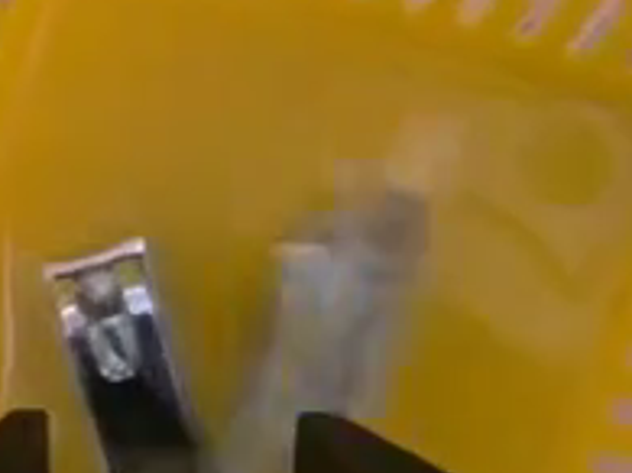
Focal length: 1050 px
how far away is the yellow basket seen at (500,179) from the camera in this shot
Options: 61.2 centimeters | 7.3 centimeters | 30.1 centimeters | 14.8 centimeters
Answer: 14.8 centimeters
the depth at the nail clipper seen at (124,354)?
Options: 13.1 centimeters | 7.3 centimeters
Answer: 13.1 centimeters
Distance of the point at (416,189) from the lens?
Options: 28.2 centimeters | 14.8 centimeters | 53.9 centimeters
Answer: 14.8 centimeters
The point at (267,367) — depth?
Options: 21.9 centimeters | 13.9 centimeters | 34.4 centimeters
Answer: 13.9 centimeters
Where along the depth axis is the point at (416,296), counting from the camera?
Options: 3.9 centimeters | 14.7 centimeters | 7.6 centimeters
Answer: 14.7 centimeters
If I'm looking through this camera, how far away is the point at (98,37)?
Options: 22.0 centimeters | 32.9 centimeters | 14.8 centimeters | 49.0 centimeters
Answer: 14.8 centimeters
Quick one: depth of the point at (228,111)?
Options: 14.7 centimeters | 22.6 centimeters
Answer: 14.7 centimeters
